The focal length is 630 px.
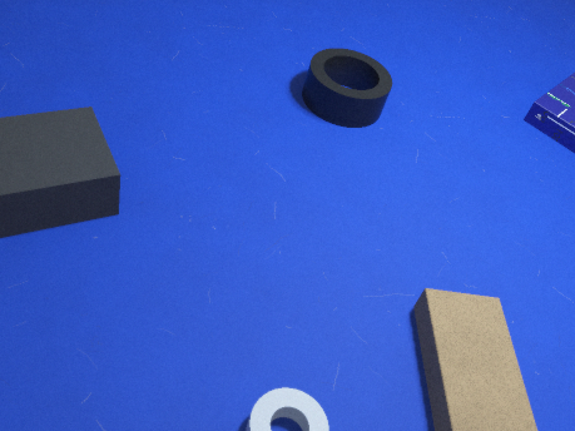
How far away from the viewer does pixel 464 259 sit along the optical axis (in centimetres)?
70.6

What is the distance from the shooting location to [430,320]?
59.9cm

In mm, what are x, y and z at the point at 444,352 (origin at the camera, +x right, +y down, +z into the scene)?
(140, 122, 574)

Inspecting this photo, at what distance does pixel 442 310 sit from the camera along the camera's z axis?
1.992 feet

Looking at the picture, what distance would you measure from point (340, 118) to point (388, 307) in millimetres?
281

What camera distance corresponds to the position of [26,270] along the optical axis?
0.58 m

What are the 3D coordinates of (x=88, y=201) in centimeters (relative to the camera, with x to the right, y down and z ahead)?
(-19.1, -1.4, 60.9)

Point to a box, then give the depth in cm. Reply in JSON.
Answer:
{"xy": [477, 392], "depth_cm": 55.4}

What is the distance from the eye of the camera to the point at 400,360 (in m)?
0.60

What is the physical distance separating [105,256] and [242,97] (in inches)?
12.18

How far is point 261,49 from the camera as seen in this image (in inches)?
35.64

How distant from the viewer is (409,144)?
0.83 metres

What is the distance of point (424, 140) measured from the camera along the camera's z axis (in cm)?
84.0

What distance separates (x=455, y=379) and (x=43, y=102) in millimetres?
538
